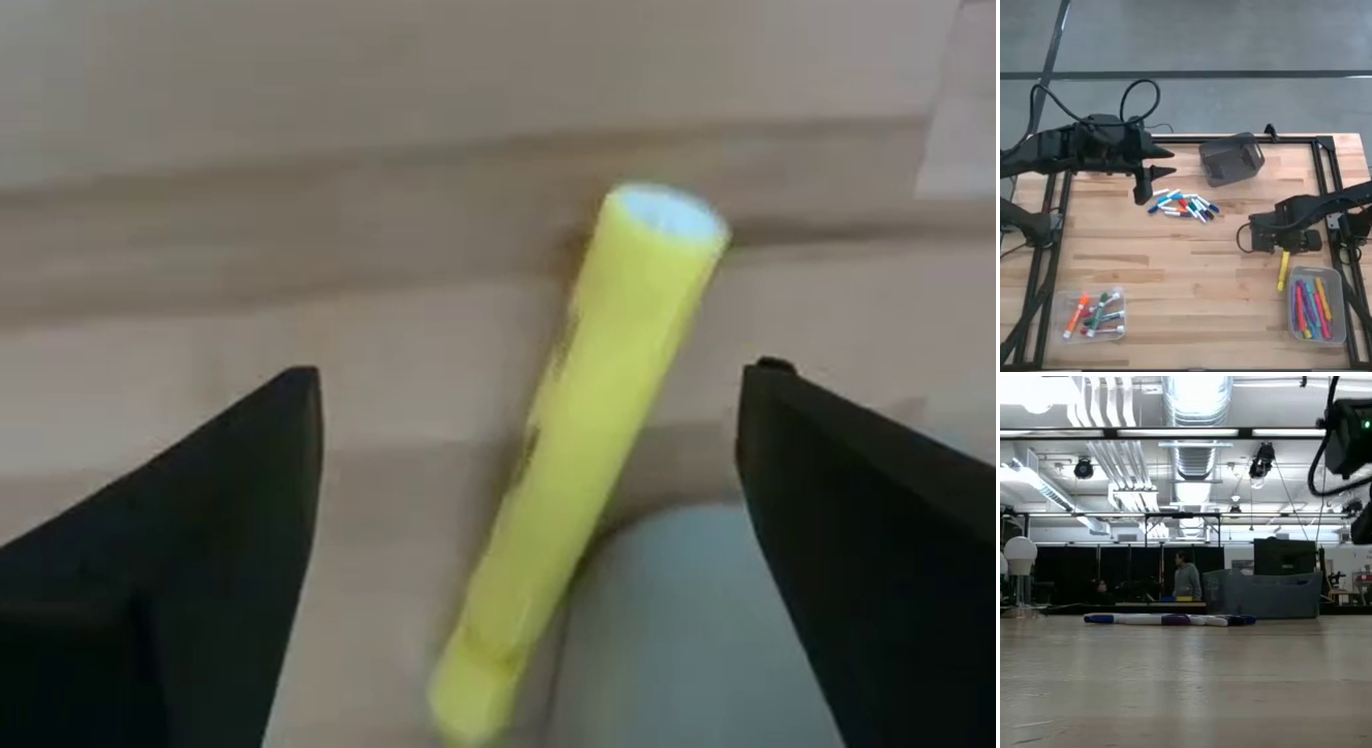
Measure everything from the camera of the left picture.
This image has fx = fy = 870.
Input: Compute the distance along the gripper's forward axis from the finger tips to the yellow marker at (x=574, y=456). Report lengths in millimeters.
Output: 31 mm.
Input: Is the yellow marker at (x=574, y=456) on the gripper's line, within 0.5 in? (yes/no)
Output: No.
